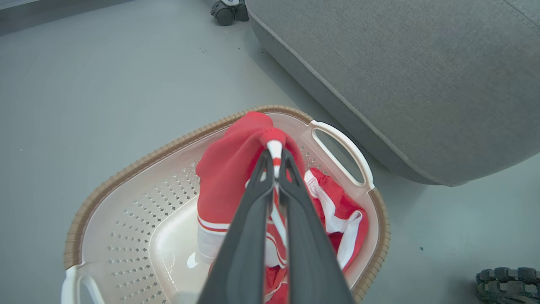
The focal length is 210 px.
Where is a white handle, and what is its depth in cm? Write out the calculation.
Location: (315, 126)
Edge pixels: (316, 121), (373, 186)
Size in the image = √((373 - 316)² + (186 - 121)²) = 86 px
Actual size ≈ 10.7 cm
Distance = focal length · actual size / size in the image = 210 · 10.7 / 86 = 26.1 cm
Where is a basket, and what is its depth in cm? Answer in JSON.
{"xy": [132, 259], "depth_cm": 23.8}
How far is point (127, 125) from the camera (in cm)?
39.2
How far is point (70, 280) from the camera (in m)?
0.148
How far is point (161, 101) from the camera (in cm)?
43.0
